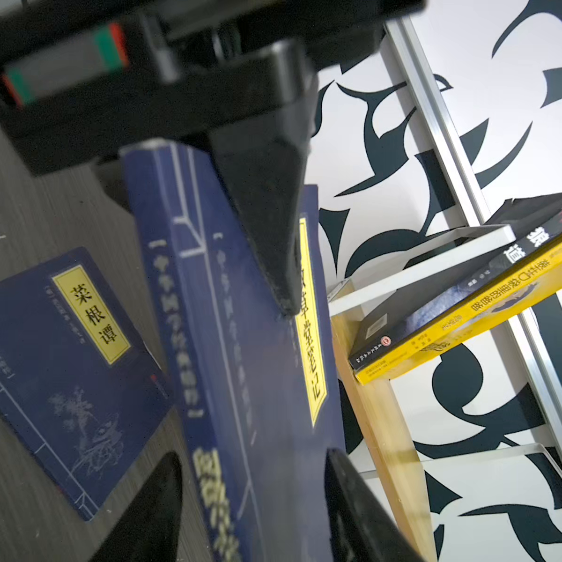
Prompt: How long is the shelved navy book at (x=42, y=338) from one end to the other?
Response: Approximately 18.2 centimetres.

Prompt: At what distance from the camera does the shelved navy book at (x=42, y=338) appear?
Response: Its depth is about 26.0 centimetres.

